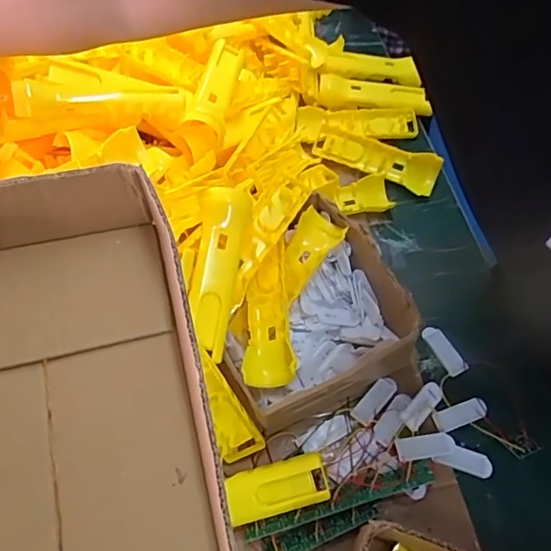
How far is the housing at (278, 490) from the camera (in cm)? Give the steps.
Endpoints: (227, 503), (326, 475)
Actual size ≈ 9.2 cm
Size in pixels = √((326 − 227)² + (503 − 475)²) = 103 px
Focal length ≈ 500 px
Distance from the camera = focal length × actual size ÷ size in pixels = 500 × 9.2 ÷ 103 = 44.7 cm
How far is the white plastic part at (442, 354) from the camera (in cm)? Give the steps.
Endpoints: (426, 327), (459, 374)
Actual size ≈ 6.2 cm
Size in pixels = √((459 − 426)² + (374 − 327)²) = 57 px
Distance from the camera = focal length × actual size ÷ size in pixels = 500 × 6.2 ÷ 57 = 54.4 cm
